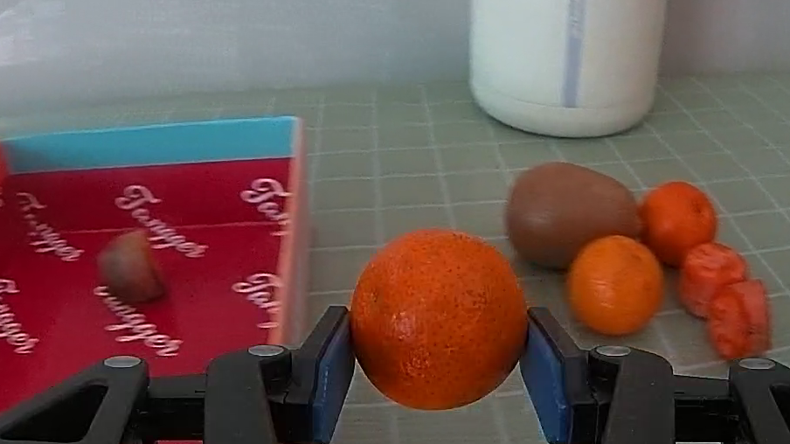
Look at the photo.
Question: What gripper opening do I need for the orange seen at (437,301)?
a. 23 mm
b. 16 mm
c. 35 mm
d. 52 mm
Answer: c.

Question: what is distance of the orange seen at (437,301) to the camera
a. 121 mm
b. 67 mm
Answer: a.

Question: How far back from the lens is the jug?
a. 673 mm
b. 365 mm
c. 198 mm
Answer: b.

